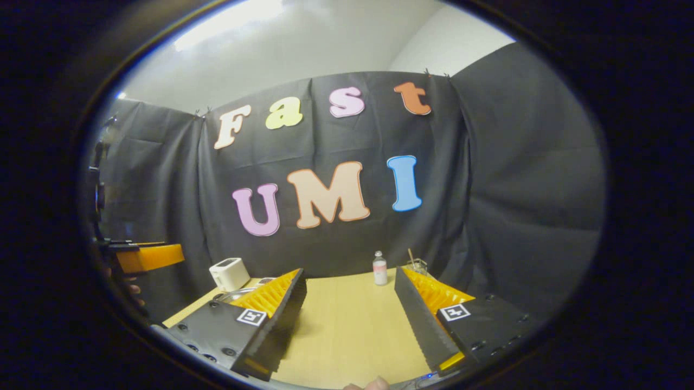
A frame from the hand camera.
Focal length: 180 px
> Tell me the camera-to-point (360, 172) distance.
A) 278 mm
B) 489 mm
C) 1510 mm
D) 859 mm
D)
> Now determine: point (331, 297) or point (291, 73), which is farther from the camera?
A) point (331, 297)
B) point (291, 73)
B)
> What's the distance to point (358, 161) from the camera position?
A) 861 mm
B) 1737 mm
A)
